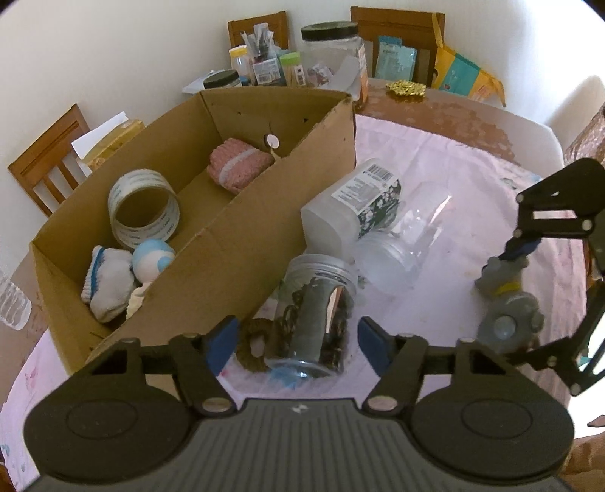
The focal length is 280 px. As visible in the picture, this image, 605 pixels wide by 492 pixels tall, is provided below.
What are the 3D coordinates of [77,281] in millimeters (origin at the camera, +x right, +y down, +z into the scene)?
(-265, 31, 259)

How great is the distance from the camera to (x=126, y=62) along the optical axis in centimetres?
84.7

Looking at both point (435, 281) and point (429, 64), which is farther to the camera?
point (429, 64)

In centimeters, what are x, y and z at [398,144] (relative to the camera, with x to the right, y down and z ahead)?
(12.9, -14.3, 33.0)

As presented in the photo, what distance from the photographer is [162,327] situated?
13.9cm

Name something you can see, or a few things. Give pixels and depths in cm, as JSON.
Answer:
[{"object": "small blue-white ball", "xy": [152, 257], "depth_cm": 23.3}, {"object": "tape roll", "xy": [143, 204], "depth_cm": 31.3}]

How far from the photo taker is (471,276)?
8.21 inches

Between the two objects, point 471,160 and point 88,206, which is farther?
point 471,160

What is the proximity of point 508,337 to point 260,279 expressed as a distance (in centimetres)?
18.3

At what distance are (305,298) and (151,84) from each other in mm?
1352

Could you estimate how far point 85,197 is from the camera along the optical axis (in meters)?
0.24

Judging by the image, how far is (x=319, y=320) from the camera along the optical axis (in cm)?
16.9

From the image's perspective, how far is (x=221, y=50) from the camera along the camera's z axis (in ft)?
3.93

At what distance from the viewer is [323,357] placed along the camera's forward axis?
0.515ft

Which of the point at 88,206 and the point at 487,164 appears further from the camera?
the point at 487,164

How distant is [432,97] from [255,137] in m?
0.34

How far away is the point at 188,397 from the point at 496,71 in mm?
1179

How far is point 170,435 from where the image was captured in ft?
0.14
